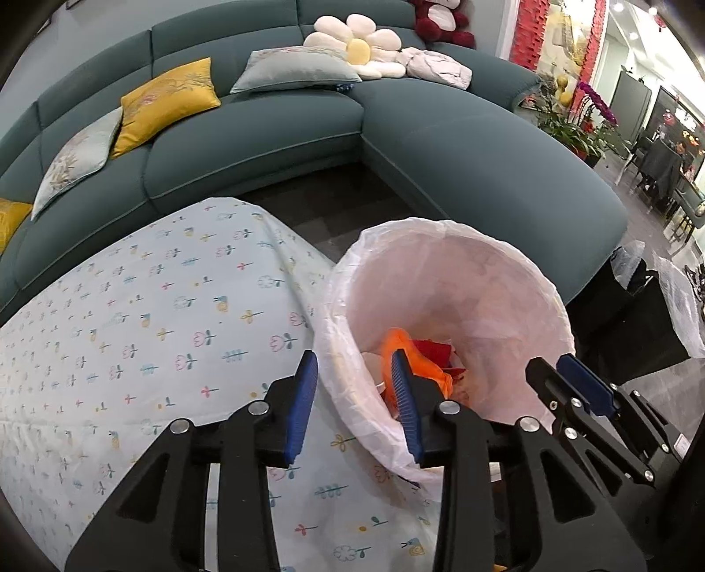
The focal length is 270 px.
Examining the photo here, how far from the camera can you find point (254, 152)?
655mm

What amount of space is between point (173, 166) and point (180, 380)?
2.127ft

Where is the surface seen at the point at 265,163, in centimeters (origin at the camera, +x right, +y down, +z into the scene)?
(-25.4, -35.6, 70.4)

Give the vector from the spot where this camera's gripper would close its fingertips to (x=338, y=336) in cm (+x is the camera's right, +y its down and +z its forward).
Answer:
(-1.1, 0.2, 6.5)

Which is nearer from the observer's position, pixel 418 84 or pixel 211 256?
pixel 211 256

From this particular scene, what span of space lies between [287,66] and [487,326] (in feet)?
3.026

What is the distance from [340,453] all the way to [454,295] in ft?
0.833

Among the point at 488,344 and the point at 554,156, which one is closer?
the point at 488,344

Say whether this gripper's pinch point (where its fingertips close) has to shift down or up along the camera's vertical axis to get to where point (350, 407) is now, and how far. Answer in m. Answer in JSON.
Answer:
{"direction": "down", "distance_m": 0.047}

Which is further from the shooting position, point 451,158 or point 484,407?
point 451,158

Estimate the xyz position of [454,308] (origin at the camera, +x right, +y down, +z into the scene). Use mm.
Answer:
(142, 32, 363)

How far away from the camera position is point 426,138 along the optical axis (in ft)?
1.889

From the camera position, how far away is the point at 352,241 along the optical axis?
0.902 metres

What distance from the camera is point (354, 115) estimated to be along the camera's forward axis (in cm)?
72.3

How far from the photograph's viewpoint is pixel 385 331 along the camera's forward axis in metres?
0.369

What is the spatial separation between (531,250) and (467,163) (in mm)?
234

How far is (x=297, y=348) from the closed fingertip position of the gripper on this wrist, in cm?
10.3

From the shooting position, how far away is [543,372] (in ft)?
0.412

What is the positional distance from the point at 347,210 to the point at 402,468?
3.073 ft

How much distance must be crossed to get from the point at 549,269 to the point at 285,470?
1.612 feet

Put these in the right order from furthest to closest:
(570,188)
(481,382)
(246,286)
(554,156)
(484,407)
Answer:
(554,156) → (570,188) → (481,382) → (484,407) → (246,286)

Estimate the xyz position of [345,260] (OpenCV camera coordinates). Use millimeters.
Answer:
(-7, -22, 230)

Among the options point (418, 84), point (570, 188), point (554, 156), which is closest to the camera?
point (570, 188)

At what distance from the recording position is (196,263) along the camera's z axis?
0.893ft

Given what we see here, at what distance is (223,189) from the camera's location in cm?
70.8

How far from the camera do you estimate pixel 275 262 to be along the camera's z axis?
279mm

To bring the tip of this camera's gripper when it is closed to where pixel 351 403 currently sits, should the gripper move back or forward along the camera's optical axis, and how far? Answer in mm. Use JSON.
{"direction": "forward", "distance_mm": 40}
